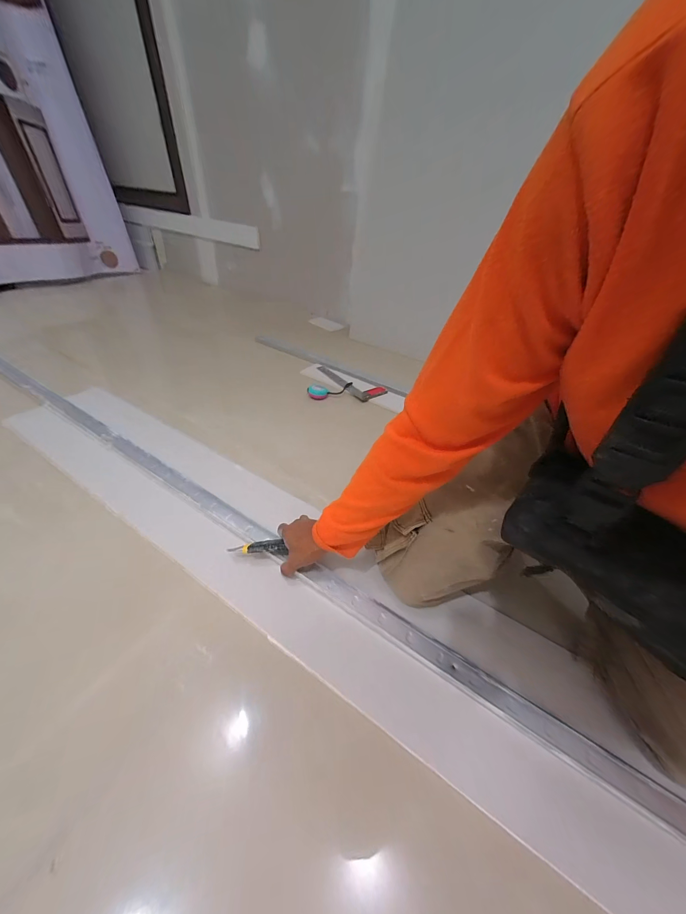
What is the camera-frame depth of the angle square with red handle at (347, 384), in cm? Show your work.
Edge pixels: (316, 369), (386, 394)
Actual span across the view ≈ 28.7 cm
Span in pixels = sqrt((386 - 316)^2 + (394 - 369)^2) = 74 px
Focal length ≈ 300 px
Depth = focal length * actual span / span in pixels = 300 * 28.7 / 74 = 116.4 cm
